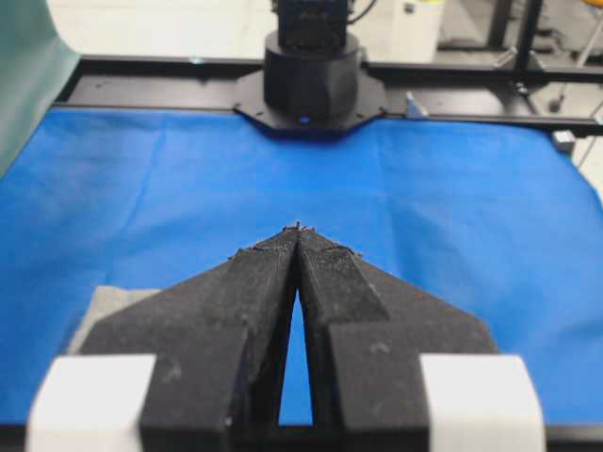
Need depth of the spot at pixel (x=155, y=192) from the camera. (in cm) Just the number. 62.3
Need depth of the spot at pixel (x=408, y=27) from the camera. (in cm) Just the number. 263.8
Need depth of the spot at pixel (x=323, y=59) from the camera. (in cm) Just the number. 68.1
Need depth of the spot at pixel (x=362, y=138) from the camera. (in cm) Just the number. 71.4
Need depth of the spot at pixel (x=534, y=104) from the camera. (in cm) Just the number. 79.3
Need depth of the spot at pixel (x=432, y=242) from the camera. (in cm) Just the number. 14.9
